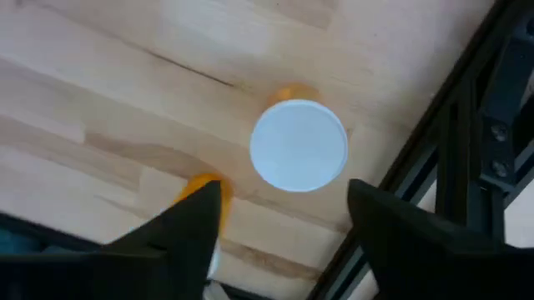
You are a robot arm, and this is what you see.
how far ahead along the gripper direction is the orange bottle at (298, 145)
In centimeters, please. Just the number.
2.3

